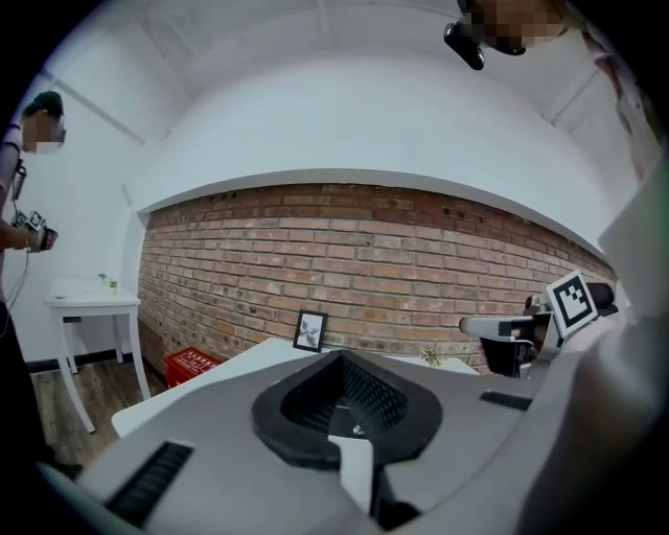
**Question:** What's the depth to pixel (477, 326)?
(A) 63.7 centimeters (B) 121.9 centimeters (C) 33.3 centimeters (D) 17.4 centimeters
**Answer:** D

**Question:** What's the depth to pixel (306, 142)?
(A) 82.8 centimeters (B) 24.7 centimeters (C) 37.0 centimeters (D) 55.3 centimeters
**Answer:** D

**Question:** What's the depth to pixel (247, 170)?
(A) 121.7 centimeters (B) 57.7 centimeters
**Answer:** B

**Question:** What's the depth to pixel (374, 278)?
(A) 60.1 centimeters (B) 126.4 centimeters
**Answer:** A

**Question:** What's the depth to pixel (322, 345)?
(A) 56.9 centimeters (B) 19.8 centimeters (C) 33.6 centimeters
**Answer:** A

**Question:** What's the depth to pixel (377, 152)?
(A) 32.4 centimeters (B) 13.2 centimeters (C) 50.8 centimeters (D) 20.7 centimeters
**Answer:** C

